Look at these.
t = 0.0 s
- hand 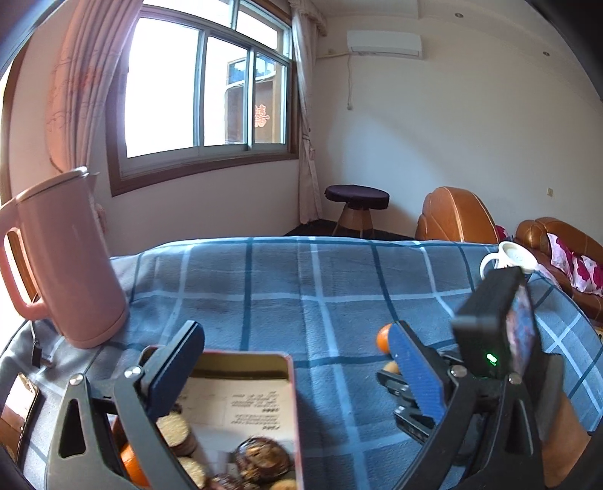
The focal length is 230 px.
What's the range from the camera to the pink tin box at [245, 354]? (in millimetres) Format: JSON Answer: {"estimate_mm": 191}
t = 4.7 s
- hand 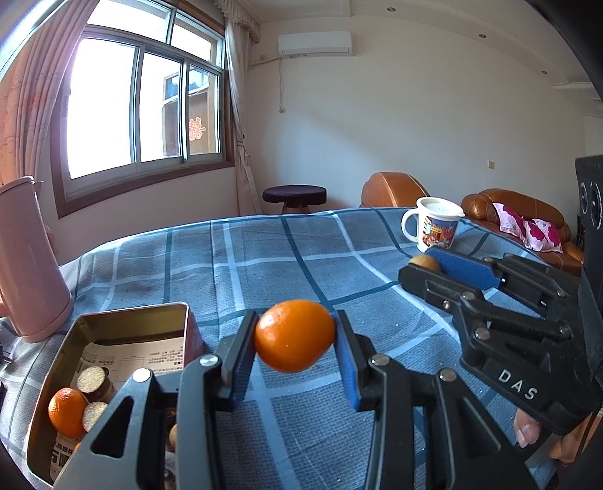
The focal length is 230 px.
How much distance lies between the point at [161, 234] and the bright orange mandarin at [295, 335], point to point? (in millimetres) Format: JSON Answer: {"estimate_mm": 360}
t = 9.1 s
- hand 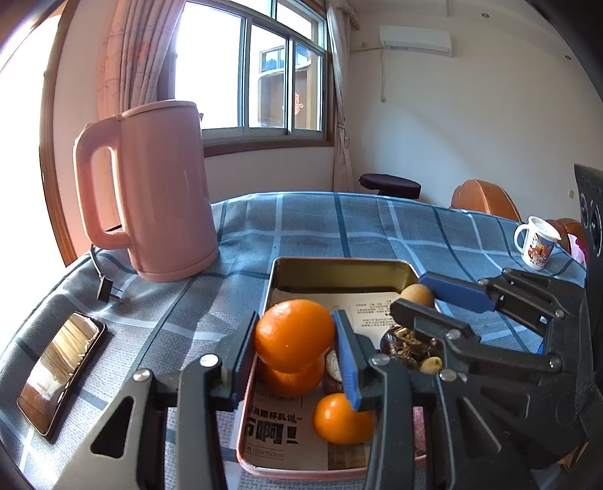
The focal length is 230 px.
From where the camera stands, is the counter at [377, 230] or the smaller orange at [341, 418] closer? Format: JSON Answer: {"estimate": "smaller orange"}
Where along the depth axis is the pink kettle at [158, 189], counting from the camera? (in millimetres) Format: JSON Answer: {"estimate_mm": 231}
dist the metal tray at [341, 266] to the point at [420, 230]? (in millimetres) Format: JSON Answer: {"estimate_mm": 225}
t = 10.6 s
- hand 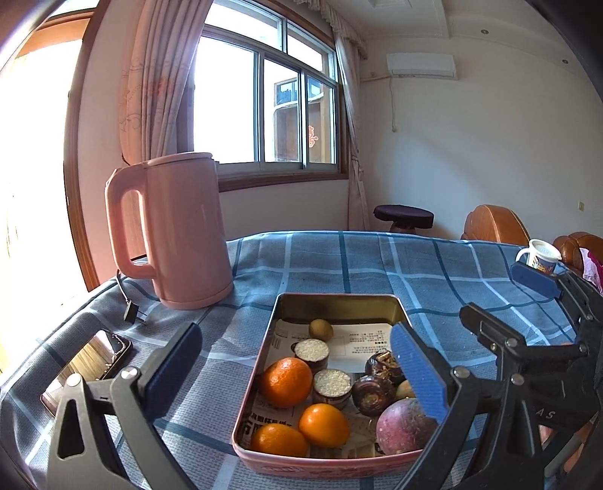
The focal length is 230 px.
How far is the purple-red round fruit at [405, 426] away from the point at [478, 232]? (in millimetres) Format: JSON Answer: {"estimate_mm": 1762}
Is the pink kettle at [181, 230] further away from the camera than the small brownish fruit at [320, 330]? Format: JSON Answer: {"estimate": true}
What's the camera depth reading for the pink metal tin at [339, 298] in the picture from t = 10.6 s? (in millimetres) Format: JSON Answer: {"estimate_mm": 274}
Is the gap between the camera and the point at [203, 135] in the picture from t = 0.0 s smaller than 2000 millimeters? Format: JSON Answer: {"estimate": true}
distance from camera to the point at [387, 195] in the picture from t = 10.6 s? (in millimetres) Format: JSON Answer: {"estimate_mm": 2394}
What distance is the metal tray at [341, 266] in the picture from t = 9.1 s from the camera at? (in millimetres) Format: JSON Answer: {"estimate_mm": 243}
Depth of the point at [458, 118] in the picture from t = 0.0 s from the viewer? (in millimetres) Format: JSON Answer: {"estimate_mm": 1530}
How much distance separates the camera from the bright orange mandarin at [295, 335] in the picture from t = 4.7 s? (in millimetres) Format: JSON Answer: {"estimate_mm": 94}
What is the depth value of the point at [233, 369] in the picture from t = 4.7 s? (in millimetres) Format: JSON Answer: {"estimate_mm": 73}
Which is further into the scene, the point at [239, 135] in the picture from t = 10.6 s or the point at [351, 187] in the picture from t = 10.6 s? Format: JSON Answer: {"estimate": "point at [351, 187] in the picture from t = 10.6 s"}
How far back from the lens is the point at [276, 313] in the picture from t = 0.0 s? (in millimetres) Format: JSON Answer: {"estimate_mm": 296}
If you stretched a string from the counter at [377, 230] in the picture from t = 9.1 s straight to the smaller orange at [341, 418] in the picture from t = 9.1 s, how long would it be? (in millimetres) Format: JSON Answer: {"estimate_mm": 314}
